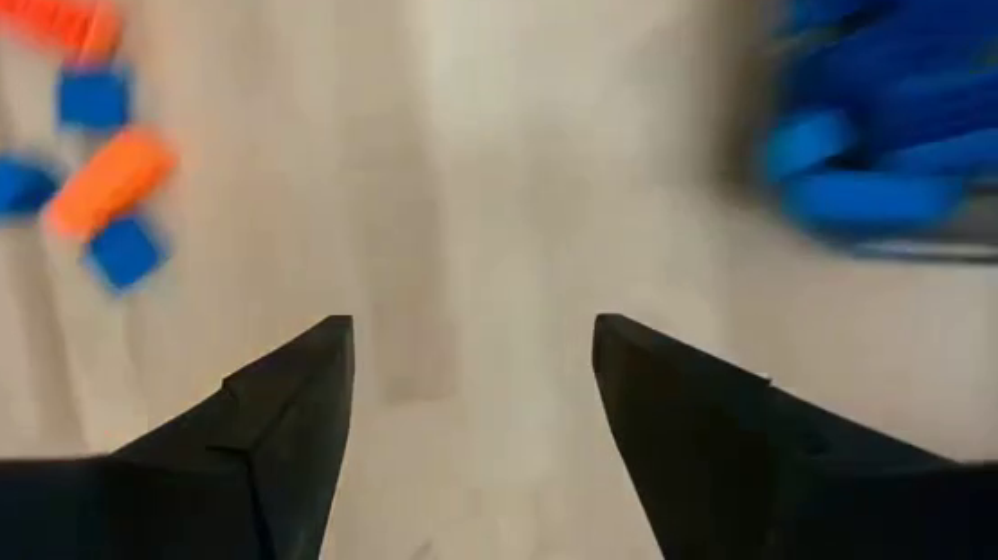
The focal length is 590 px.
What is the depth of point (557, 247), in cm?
31.2
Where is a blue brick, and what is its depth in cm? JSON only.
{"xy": [15, 188], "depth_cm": 30.0}
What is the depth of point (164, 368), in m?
0.343
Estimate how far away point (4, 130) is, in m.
0.327
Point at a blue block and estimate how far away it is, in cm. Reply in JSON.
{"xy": [127, 254], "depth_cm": 31.1}
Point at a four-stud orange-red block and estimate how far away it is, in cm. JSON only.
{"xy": [31, 2], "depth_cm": 30.0}
